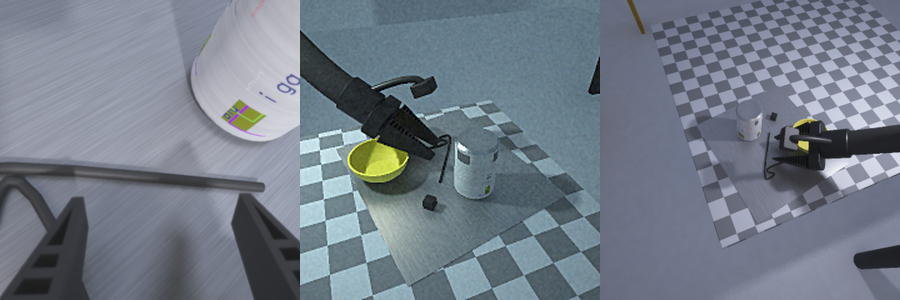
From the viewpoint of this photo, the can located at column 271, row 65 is 116 mm away.
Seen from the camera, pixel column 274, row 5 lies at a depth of 103 mm.
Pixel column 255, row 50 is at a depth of 117 mm.
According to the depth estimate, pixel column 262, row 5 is 107 mm from the camera.
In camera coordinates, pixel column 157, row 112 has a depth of 159 mm.
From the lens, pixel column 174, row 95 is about 166 mm away.
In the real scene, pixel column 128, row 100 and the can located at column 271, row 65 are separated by 75 mm, point to point.
